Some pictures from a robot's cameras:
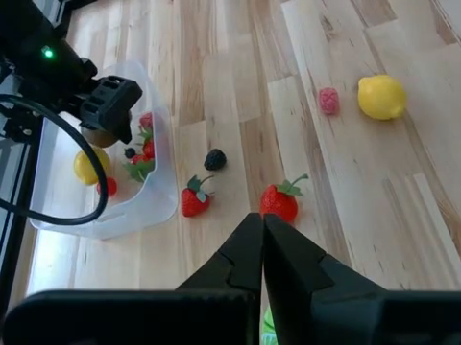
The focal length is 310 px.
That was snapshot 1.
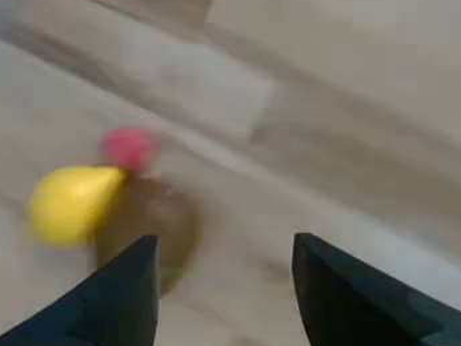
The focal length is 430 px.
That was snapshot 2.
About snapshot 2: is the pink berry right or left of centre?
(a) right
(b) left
(b) left
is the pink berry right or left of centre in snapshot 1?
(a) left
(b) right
(b) right
